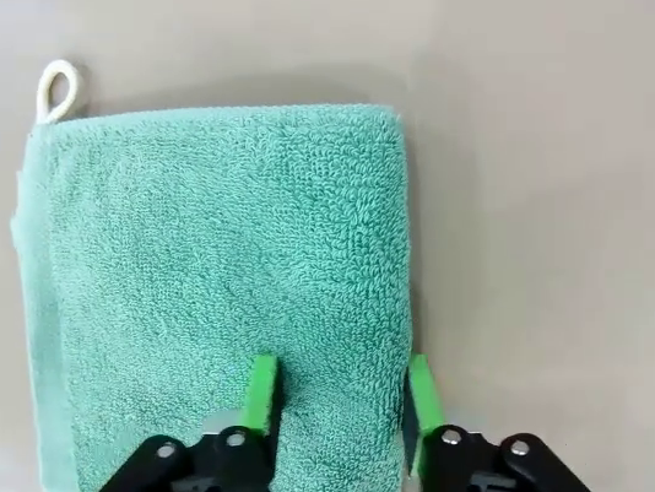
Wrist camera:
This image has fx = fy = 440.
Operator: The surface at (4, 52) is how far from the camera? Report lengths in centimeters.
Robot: 16.3 centimeters
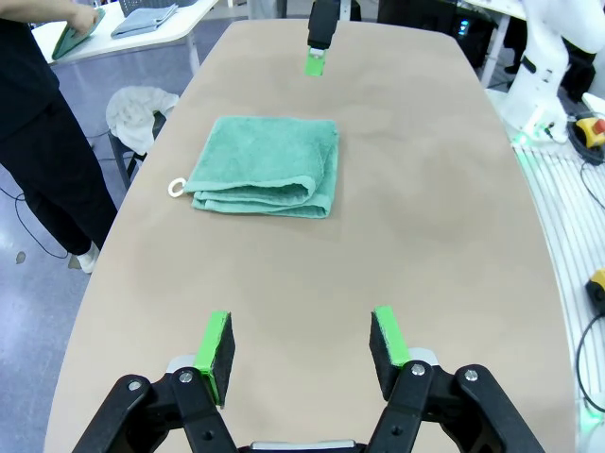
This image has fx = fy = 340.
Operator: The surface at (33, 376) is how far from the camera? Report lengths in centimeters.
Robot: 107.8 centimeters
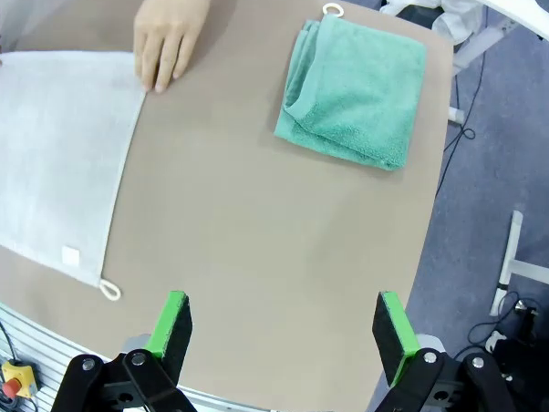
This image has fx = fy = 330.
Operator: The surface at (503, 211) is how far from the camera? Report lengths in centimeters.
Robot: 127.0 centimeters
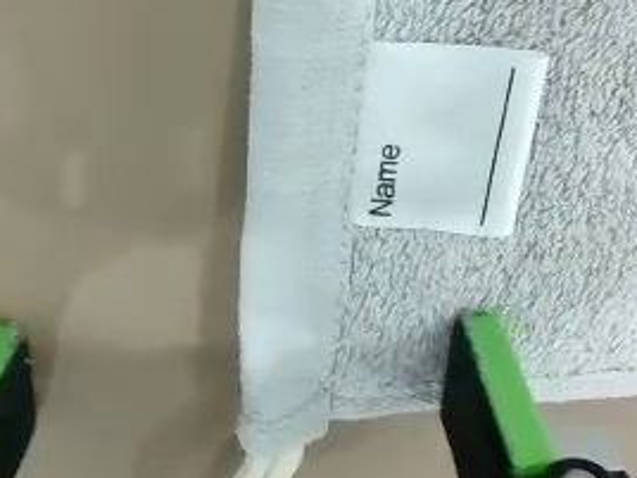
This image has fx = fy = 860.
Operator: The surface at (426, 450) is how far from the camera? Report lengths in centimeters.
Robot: 16.9 centimeters
